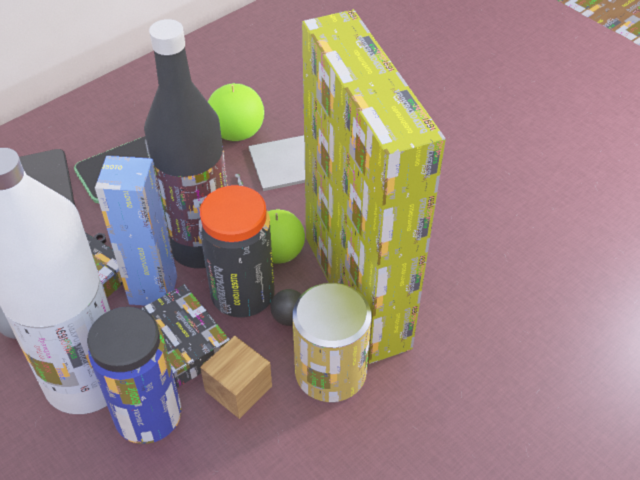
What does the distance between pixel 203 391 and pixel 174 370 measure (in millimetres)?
41

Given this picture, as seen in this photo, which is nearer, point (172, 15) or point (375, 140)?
point (375, 140)

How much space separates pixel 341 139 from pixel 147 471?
0.37 meters

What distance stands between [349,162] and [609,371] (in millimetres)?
369

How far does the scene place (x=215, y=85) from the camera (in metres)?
1.17

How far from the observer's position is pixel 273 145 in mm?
1085

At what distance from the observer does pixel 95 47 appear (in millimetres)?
1345

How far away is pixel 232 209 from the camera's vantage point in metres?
0.82

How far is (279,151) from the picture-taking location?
107.7 centimetres

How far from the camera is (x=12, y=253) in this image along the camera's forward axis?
0.66 meters

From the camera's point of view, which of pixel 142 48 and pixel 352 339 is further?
pixel 142 48

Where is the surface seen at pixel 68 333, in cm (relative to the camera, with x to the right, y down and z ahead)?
(-22.2, 8.3, 73.8)

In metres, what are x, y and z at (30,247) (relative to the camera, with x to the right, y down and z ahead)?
(-0.228, 0.006, 0.658)

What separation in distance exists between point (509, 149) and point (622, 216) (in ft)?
0.55

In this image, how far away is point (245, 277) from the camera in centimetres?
85.7

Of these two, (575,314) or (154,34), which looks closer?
(154,34)

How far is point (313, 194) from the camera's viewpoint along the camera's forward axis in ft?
2.94

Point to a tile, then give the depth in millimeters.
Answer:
[279,162], 1064 millimeters
